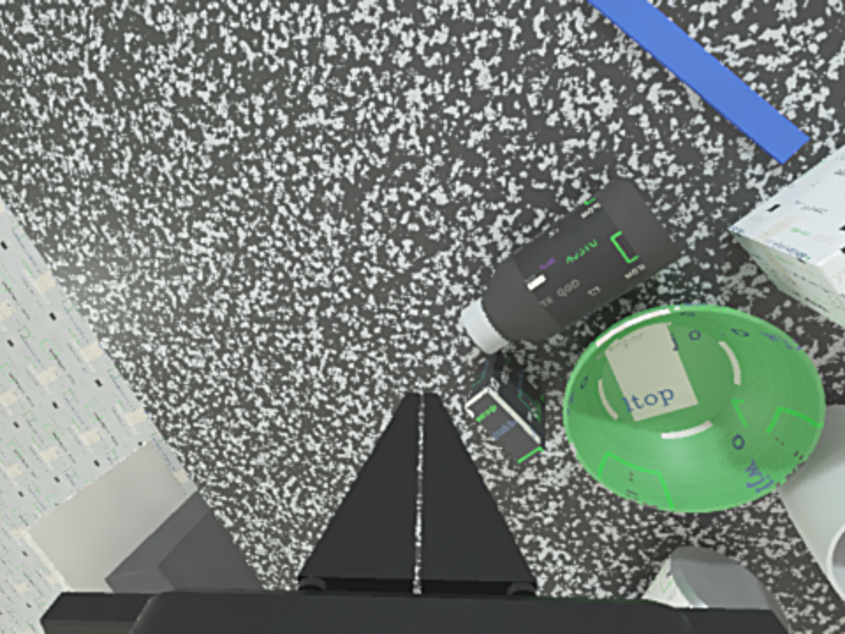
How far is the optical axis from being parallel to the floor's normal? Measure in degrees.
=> 24 deg.
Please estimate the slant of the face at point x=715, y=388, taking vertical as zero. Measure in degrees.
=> 90 deg.
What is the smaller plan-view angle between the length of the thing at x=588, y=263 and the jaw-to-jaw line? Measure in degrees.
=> 41 deg.
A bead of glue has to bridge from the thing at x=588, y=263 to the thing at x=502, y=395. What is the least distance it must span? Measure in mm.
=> 9 mm.
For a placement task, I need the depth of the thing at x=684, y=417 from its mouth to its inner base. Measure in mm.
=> 39 mm.
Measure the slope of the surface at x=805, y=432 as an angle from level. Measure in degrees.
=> 78 deg.
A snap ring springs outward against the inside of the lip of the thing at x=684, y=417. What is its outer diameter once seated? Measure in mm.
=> 111 mm.
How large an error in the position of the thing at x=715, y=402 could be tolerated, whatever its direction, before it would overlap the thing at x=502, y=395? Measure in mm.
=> 11 mm.
